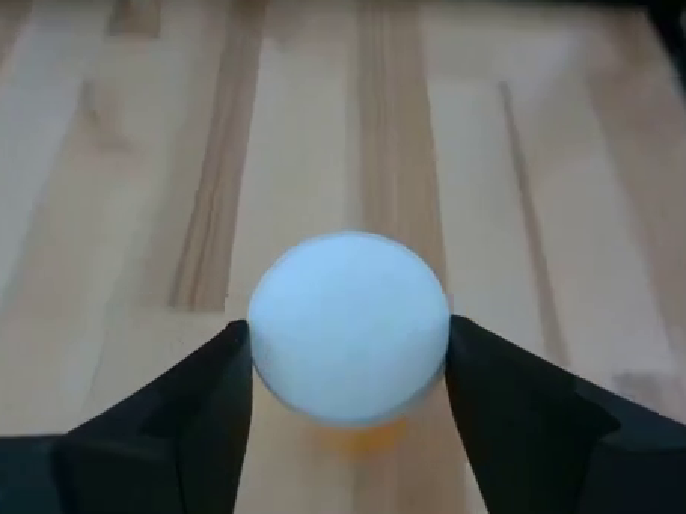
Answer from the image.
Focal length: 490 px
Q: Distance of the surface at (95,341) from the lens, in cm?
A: 18 centimetres
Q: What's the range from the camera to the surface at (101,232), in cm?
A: 20 centimetres
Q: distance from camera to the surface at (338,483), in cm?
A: 17 centimetres
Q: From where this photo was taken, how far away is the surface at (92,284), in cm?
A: 19 centimetres
